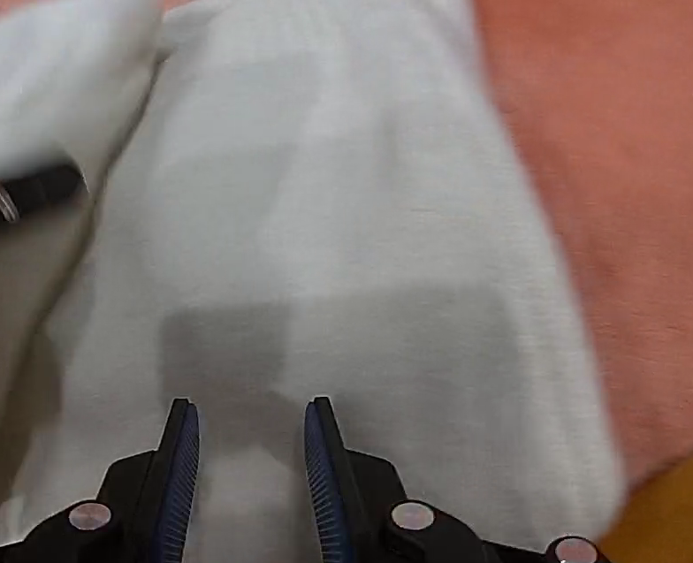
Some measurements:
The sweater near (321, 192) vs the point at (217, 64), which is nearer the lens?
It looks like the sweater near (321, 192) is nearer.
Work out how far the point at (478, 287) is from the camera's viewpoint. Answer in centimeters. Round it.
It's roughly 13 cm from the lens.
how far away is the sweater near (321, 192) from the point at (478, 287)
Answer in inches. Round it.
It comes to 2 in.
